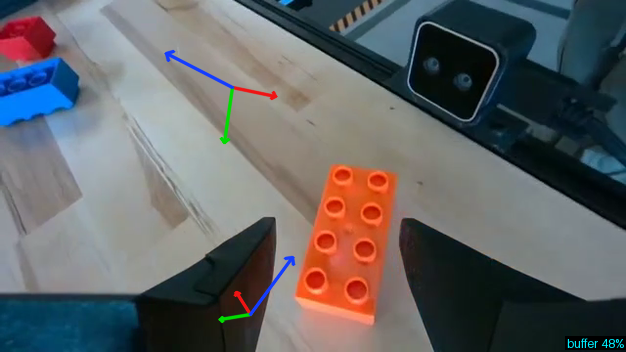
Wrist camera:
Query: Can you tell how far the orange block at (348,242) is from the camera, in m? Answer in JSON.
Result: {"estimate_m": 0.13}
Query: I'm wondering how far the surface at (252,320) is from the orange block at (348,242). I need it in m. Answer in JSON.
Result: {"estimate_m": 0.06}
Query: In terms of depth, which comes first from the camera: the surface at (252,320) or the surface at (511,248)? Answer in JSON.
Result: {"estimate": "surface at (252,320)"}
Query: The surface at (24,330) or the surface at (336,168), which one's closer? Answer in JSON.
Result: {"estimate": "surface at (24,330)"}
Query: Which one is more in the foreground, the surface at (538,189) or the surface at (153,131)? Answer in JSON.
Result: {"estimate": "surface at (538,189)"}
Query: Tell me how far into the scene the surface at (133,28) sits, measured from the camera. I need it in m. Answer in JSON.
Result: {"estimate_m": 0.30}
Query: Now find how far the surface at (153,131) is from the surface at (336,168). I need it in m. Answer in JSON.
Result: {"estimate_m": 0.14}
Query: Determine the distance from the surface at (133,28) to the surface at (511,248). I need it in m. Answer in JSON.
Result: {"estimate_m": 0.35}
